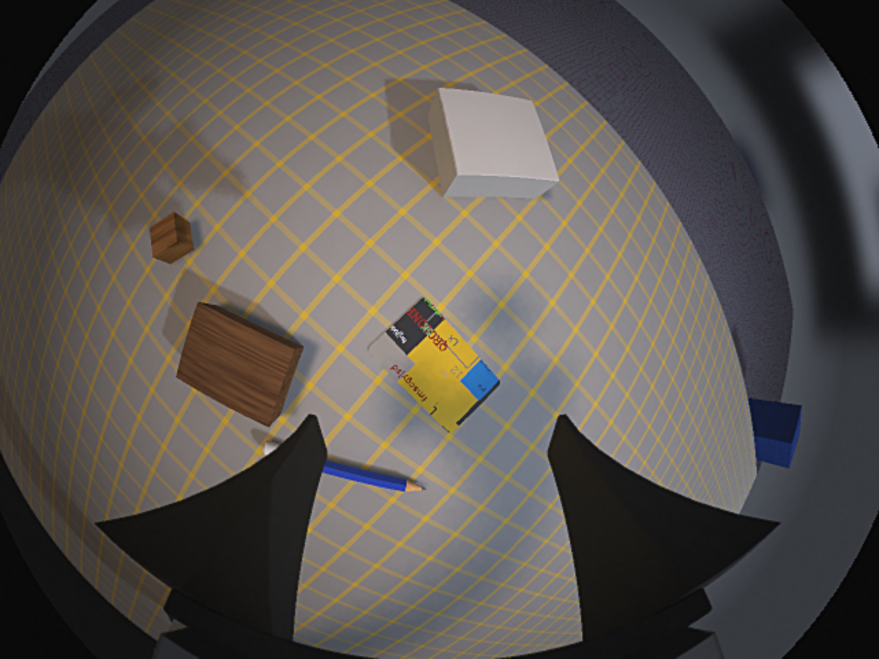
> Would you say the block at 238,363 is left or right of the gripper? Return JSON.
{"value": "left"}
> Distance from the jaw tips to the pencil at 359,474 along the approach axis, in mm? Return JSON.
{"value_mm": 65}
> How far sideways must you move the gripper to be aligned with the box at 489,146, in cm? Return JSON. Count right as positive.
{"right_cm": 4}
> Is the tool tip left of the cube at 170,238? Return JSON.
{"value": false}
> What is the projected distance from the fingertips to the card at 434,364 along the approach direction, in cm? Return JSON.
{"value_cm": 12}
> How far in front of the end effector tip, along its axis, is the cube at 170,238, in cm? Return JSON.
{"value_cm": 9}
